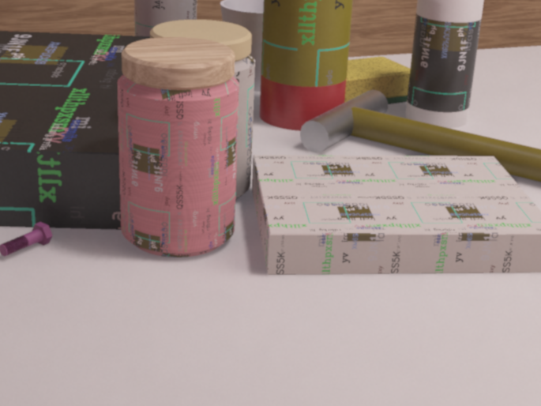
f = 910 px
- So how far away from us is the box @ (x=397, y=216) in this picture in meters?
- 0.567 meters.
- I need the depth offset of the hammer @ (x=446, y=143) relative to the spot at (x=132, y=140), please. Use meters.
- 0.186 meters.
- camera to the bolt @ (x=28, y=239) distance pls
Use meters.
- 0.561 meters.
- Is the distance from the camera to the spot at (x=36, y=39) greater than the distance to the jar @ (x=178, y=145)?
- Yes.
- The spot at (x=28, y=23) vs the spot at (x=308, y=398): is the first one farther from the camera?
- Yes.
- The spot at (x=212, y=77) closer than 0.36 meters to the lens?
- No.
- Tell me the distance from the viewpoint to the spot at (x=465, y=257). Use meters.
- 0.556 meters.
